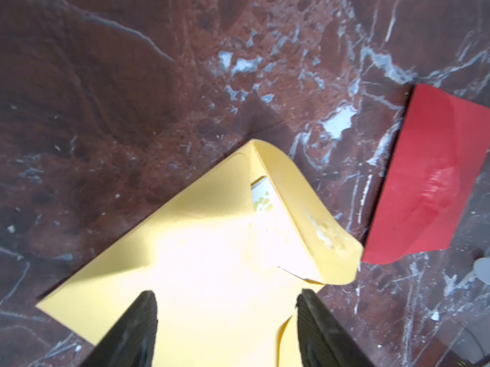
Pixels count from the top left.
If this photo were cut into a left photo and a right photo, which one, right or left, would the red paper envelope at pixel (449,127) mostly be missing from? left
If I put my fingers on the right side of the yellow envelope at pixel (246,240), from the camera's view, are they between the yellow envelope at pixel (246,240) and the red paper envelope at pixel (449,127)? yes
